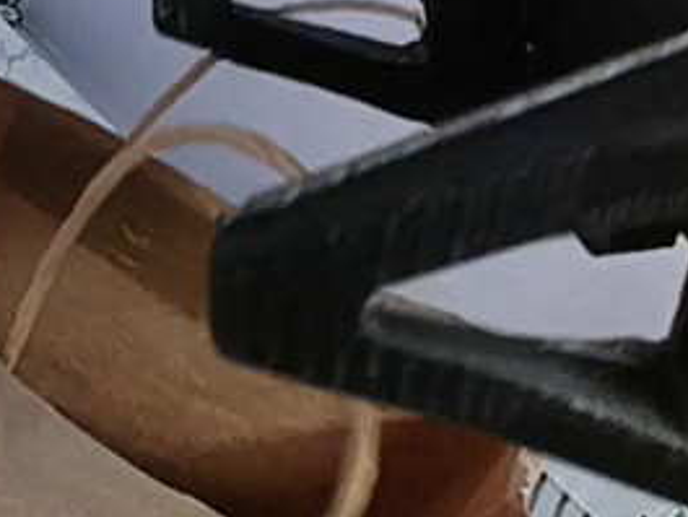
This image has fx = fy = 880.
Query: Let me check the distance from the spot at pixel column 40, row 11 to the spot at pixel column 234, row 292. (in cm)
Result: The spot at pixel column 40, row 11 and the spot at pixel column 234, row 292 are 88.9 cm apart.
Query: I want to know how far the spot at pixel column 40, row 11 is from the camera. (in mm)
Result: The range from the camera to the spot at pixel column 40, row 11 is 872 mm.
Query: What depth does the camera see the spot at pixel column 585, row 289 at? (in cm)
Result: In this image, the depth of the spot at pixel column 585, row 289 is roughly 72.0 cm.
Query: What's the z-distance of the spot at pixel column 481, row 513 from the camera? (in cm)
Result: The range from the camera to the spot at pixel column 481, row 513 is 28.0 cm.
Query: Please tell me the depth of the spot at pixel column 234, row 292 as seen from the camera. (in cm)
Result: In this image, the depth of the spot at pixel column 234, row 292 is roughly 8.3 cm.
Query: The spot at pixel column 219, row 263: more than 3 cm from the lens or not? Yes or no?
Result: Yes.
